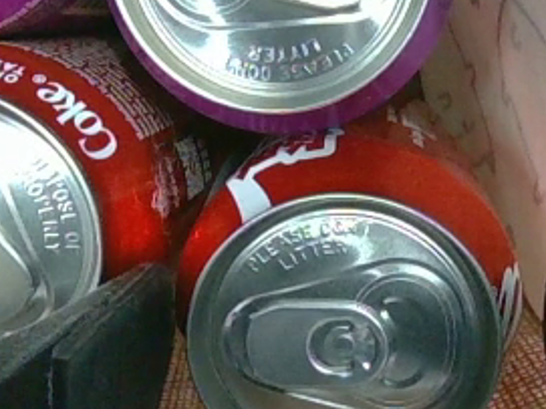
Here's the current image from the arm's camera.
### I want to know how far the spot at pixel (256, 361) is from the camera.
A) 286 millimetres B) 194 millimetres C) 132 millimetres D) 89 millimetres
C

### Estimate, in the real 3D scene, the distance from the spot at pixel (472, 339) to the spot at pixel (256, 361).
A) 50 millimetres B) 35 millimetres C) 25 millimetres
B

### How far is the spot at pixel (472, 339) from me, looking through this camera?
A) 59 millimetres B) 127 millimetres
B

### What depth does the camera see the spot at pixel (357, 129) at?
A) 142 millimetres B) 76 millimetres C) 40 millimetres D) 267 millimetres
A

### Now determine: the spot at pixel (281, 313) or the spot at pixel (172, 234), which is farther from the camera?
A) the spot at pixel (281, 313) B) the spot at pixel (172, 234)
B

